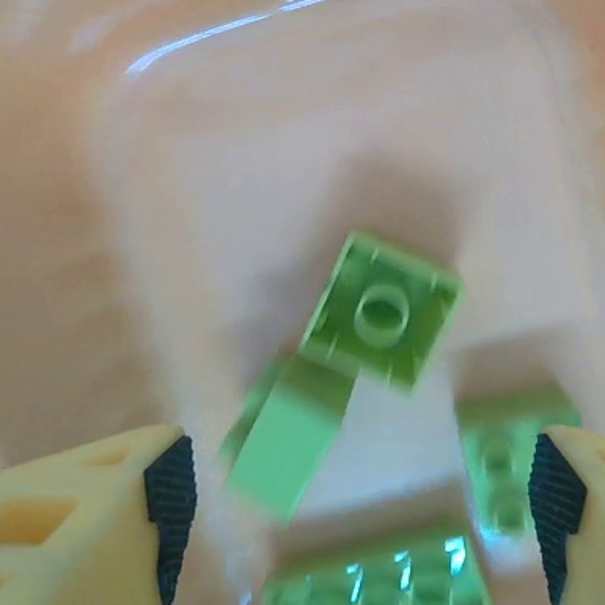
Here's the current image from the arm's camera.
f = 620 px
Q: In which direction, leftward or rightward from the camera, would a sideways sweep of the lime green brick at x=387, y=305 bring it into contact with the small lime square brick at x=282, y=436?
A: Leftward
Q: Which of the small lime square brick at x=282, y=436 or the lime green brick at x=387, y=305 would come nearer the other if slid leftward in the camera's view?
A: The lime green brick
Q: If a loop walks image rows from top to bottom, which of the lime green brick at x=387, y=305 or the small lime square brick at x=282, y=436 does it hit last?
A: The small lime square brick
